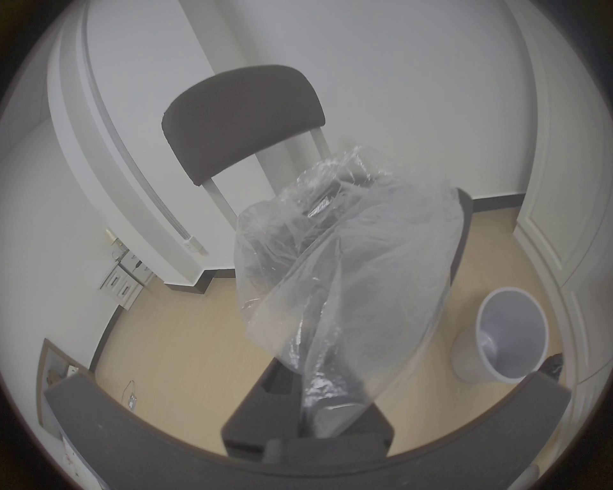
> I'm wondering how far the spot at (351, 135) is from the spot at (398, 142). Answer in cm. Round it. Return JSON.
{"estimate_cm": 20}
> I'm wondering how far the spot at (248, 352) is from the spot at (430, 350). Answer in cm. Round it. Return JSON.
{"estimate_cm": 70}
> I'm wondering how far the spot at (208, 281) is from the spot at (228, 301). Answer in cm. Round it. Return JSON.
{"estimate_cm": 31}
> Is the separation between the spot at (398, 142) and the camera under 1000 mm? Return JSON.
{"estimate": true}
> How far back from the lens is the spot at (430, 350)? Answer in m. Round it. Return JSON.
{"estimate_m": 0.39}
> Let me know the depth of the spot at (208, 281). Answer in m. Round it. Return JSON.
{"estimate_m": 1.05}
